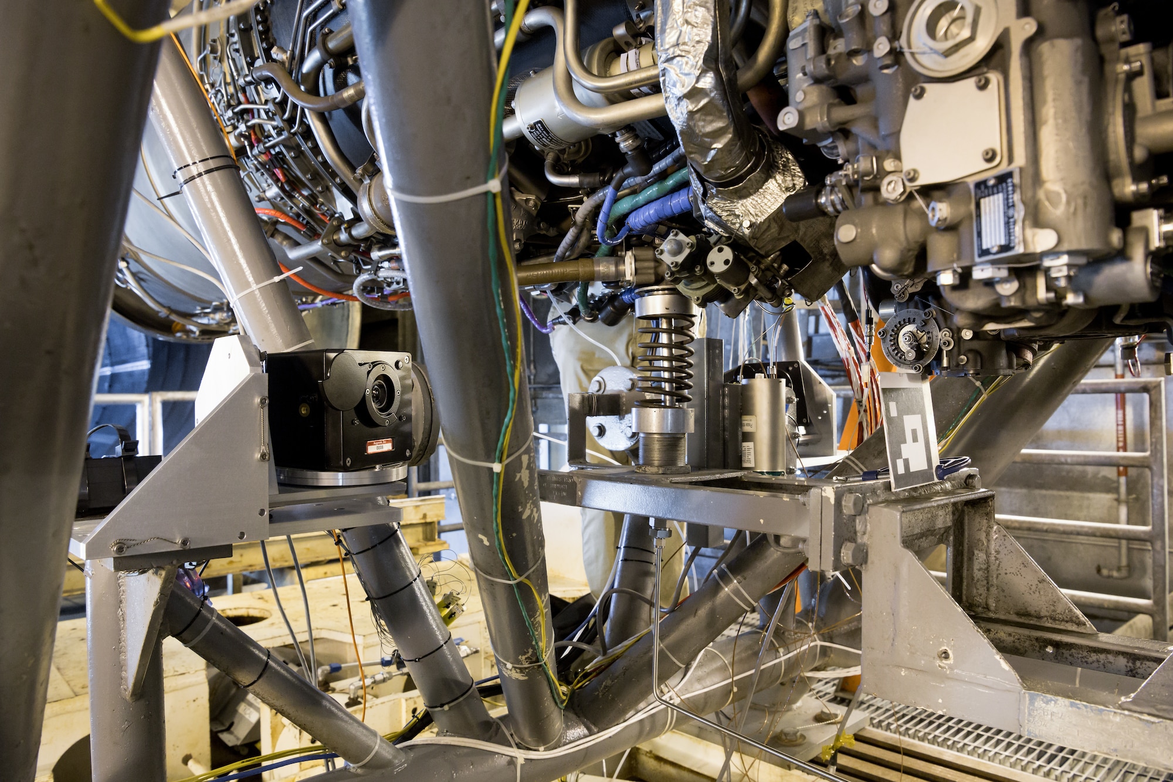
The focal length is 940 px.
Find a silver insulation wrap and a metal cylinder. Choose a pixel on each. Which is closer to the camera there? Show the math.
Silver insulation wrap: pixel (754, 202), depth ≈ 103.6 cm
Metal cylinder: pixel (223, 208), depth ≈ 120.8 cm
Compare the depths: 103.6 < 120.8
Closer: silver insulation wrap
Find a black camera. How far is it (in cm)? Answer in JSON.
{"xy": [348, 416], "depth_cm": 103.7}
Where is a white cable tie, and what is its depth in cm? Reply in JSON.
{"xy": [457, 194], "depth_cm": 79.5}
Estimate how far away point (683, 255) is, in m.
1.166
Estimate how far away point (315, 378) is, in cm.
102.2
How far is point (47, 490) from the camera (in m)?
0.688
